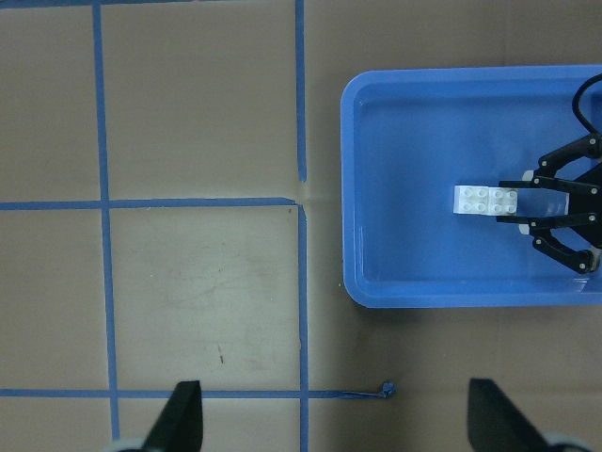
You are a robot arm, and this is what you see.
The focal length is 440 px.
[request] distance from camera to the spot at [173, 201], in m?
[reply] It's 0.509 metres away.
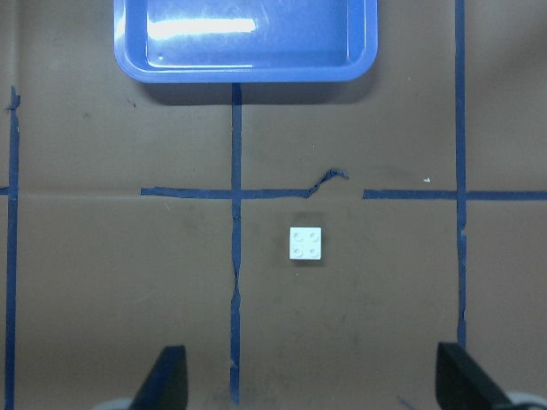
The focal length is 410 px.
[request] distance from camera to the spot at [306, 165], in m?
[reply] It's 0.434 metres away.
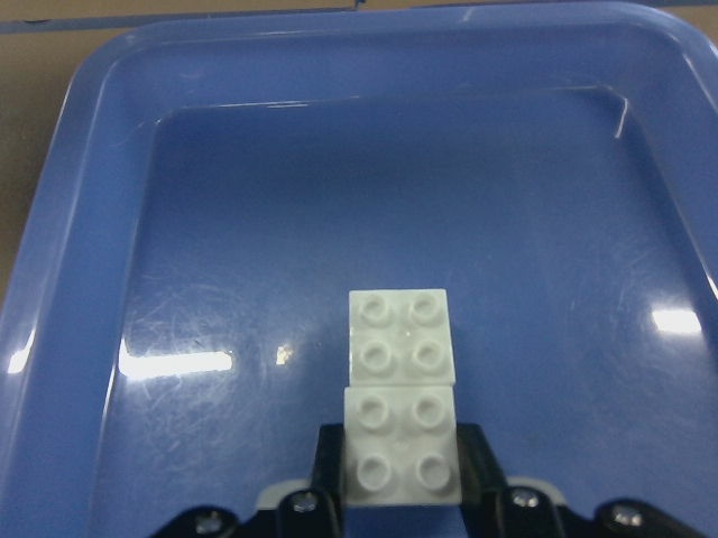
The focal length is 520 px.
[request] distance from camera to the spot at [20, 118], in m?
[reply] It's 0.236 metres away.
